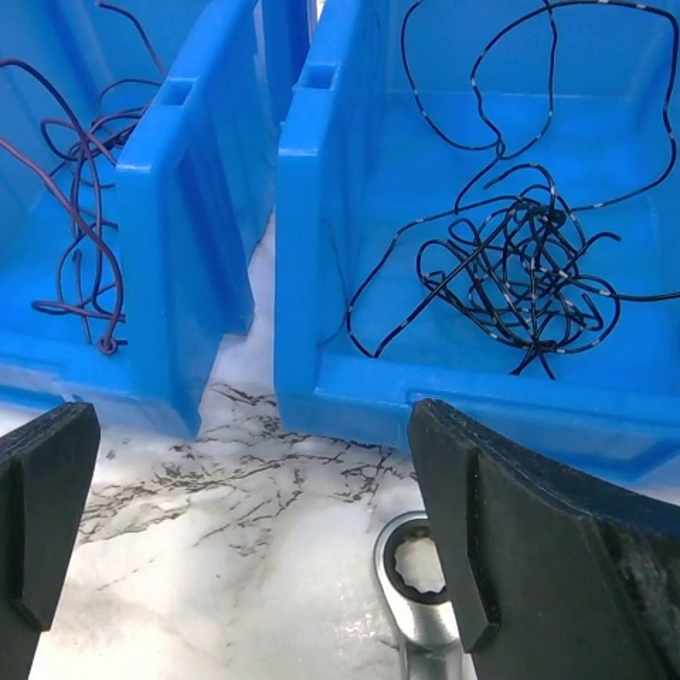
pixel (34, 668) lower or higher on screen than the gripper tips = lower
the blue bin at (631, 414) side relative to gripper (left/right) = right
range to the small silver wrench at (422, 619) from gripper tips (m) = 0.09
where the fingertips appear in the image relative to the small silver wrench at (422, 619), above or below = above
